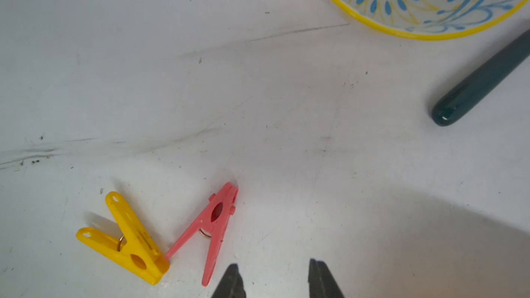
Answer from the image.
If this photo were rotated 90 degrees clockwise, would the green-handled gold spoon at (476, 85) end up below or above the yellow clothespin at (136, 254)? below
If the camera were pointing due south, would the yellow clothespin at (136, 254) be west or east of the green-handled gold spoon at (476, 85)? east
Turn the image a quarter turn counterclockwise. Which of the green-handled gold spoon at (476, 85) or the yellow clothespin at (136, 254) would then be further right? the yellow clothespin
